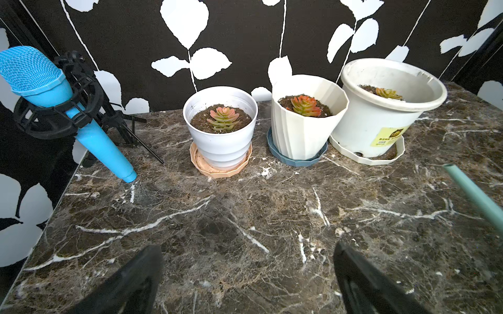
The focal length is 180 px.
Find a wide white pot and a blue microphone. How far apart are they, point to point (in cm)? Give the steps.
Wide white pot: pixel (222, 148), depth ≈ 29.5 cm
Blue microphone: pixel (37, 81), depth ≈ 19.3 cm
Gap in the image plane ≈ 20.1 cm
Depth gap = 29.5 - 19.3 = 10.2 cm
Distance = sqrt(gap in the image plane^2 + depth gap^2) = sqrt(20.1^2 + 10.2^2) = 22.5 cm
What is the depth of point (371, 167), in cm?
37.7
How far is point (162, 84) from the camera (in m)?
0.478
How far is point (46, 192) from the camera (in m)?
0.358
